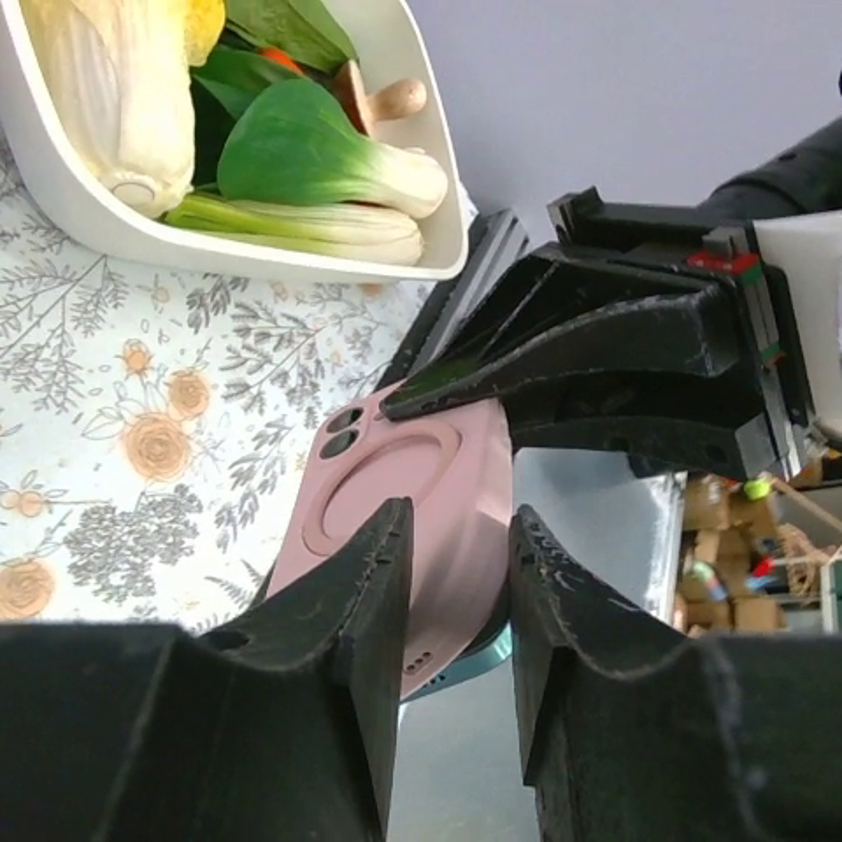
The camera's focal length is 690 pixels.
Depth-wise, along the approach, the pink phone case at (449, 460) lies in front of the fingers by 1.4 in.
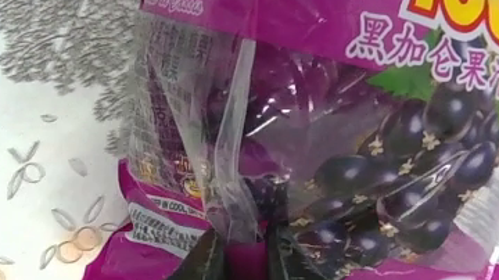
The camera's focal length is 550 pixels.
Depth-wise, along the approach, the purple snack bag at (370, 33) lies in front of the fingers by 0.8 in.
